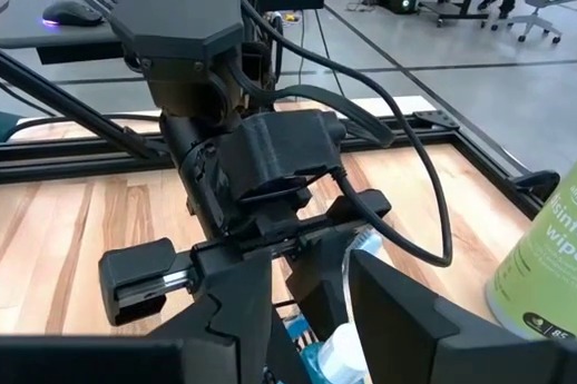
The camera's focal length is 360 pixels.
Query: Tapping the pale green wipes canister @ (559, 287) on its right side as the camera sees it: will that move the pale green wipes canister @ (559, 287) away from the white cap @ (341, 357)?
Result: no
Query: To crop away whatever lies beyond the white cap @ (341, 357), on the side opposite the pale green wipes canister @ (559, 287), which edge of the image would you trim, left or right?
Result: left
